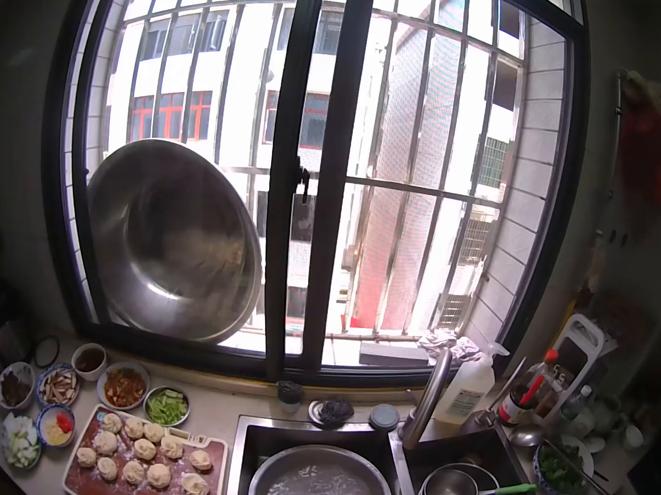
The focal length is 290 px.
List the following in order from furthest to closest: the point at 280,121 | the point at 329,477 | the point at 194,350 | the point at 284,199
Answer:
the point at 194,350, the point at 329,477, the point at 284,199, the point at 280,121

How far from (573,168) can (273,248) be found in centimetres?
75.3

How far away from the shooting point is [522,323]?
0.663 m

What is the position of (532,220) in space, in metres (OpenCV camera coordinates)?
(0.602, -0.085, 0.693)

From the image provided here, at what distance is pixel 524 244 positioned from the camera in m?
0.724

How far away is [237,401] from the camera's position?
64.7cm

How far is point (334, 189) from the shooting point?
56.3cm

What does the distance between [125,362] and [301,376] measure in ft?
1.784

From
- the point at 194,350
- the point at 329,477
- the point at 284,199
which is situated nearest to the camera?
the point at 284,199

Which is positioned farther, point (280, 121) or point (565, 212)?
point (565, 212)

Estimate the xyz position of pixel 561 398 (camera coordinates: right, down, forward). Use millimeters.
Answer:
(652, 432, 520)

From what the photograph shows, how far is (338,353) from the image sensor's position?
857mm

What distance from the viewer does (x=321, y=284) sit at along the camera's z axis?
0.641m

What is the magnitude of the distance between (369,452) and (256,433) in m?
0.325

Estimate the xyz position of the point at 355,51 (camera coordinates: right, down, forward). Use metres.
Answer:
(0.043, -0.388, 0.462)

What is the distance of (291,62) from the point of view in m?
0.426

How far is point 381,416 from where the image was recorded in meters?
0.646

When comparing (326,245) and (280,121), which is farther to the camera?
(326,245)

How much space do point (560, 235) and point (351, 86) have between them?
24.89 inches

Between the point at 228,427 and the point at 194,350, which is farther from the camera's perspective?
the point at 194,350

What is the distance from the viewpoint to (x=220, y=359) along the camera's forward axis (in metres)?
0.702

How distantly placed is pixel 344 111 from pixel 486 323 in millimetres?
848

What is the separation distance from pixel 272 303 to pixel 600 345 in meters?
0.829
